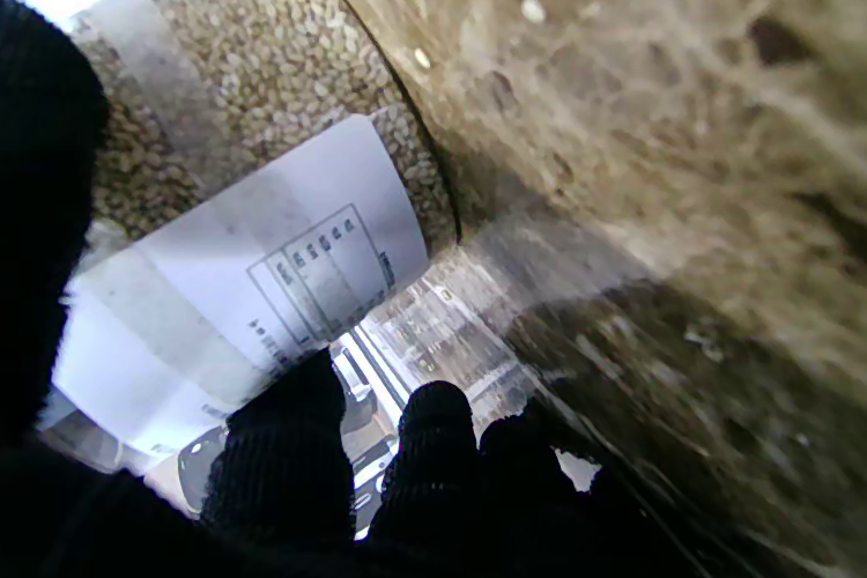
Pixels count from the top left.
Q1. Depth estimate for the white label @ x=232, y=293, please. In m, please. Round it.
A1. That's 0.09 m.

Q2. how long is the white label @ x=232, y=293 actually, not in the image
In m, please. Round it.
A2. Roughly 0.06 m.

